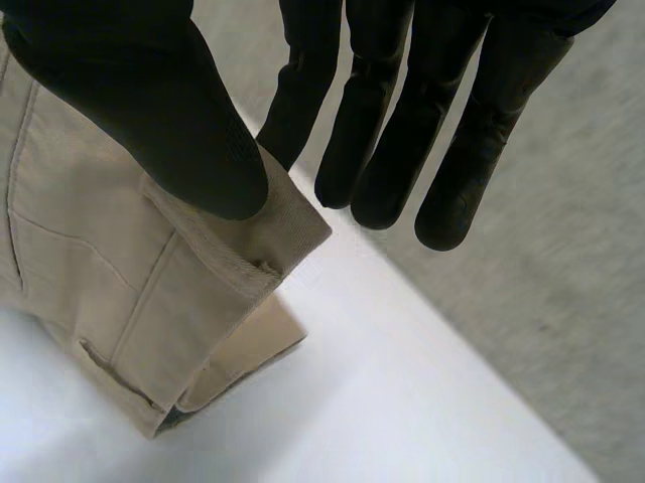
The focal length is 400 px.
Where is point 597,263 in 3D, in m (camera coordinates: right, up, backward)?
(0.390, -0.035, -0.552)

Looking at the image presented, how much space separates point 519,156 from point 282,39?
48.1 centimetres

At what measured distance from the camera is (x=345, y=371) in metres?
0.416

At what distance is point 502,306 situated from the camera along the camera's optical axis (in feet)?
2.047

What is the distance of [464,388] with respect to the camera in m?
0.541

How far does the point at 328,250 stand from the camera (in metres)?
0.595

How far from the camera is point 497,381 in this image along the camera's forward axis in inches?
24.37

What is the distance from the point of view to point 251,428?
0.305 m

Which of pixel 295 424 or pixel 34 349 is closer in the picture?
pixel 34 349

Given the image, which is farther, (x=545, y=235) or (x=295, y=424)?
(x=545, y=235)

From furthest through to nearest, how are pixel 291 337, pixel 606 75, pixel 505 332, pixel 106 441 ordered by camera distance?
1. pixel 505 332
2. pixel 606 75
3. pixel 291 337
4. pixel 106 441

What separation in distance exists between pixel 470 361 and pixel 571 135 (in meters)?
0.361

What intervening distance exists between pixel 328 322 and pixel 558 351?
38.1 centimetres

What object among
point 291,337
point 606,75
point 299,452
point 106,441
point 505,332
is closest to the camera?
point 106,441

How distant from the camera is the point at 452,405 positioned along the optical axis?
1.617ft

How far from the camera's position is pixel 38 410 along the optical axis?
23.2 centimetres

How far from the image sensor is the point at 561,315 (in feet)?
1.915

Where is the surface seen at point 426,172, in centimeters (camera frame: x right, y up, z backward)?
(17.7, 10.8, -65.3)

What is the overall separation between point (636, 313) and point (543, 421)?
21.6 cm

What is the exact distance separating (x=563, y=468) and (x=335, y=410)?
410mm

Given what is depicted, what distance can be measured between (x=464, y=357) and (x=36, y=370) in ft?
1.798

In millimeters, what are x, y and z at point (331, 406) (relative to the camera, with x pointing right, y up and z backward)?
(11, -157, -369)
